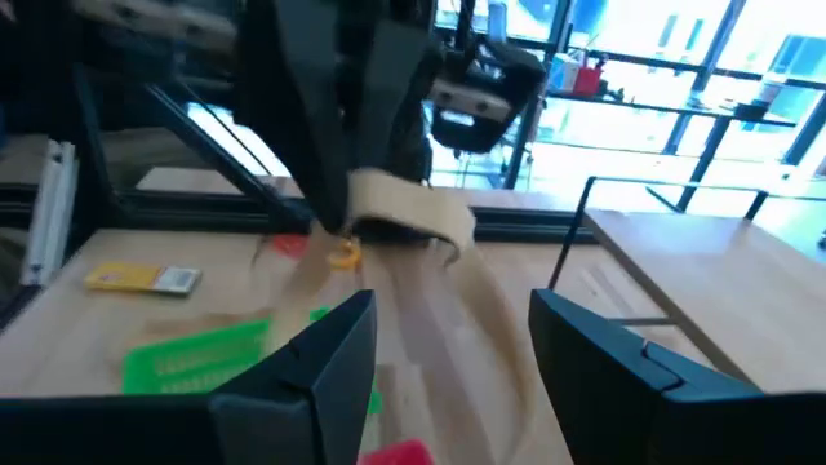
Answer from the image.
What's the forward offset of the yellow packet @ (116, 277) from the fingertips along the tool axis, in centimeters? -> 27.7
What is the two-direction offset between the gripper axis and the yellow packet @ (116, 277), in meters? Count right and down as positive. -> [-0.318, 0.134]
